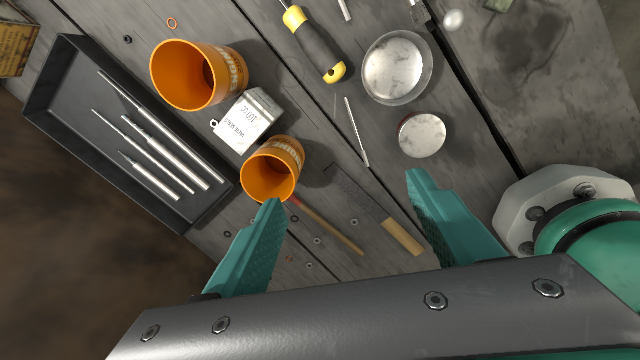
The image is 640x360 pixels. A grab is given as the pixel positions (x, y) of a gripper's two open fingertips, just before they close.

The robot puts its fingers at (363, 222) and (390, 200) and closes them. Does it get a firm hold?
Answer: Yes

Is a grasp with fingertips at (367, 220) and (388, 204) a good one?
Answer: Yes

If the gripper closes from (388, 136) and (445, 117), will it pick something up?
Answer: Yes

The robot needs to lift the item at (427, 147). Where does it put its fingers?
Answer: [[395, 152], [441, 110]]

